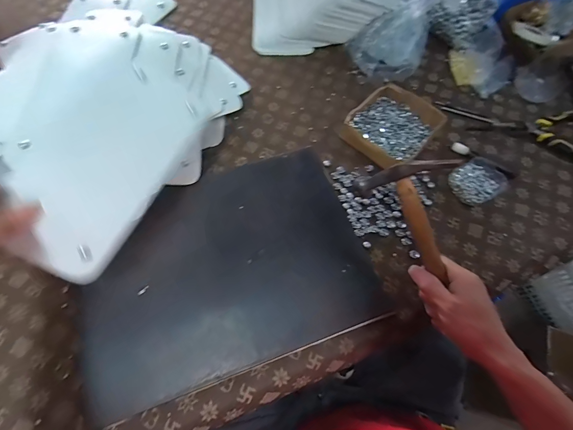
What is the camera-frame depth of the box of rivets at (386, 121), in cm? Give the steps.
Edge pixels: (419, 96), (369, 159)
True span across the line of sight ≈ 14.1 cm
Apparent span = √((419 − 369)² + (159 − 96)²) = 80 px
Focal length ≈ 310 px
Depth = focal length × true span / apparent span = 310 × 14.1 / 80 = 54.6 cm
